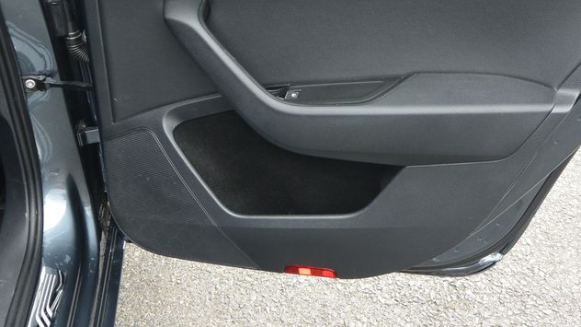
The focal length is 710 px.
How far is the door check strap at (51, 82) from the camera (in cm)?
120.8
